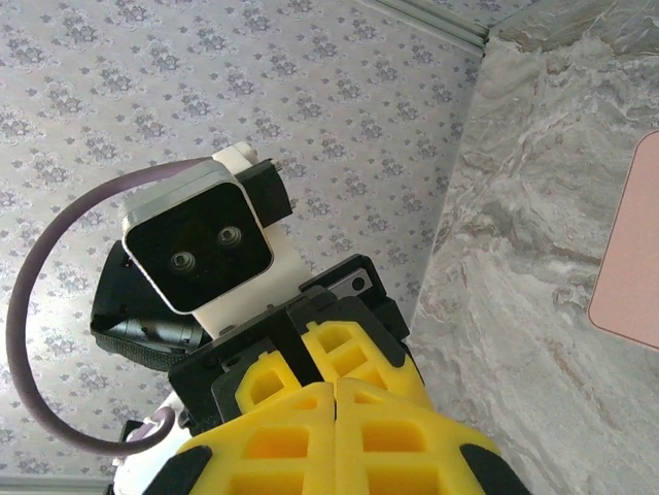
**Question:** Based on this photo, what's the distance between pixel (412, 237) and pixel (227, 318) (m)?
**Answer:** Around 0.717 m.

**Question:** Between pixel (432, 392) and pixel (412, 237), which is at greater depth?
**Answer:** Pixel (412, 237) is the more distant one.

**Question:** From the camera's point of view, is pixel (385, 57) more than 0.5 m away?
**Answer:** Yes

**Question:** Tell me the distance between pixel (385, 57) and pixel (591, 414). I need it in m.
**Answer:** Just about 0.678 m.

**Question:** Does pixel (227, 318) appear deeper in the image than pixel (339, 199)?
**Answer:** No

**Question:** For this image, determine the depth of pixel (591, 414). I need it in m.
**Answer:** The depth is 0.423 m.

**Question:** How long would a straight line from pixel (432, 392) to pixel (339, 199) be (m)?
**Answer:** About 0.394 m.

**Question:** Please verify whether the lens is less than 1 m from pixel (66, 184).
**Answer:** Yes

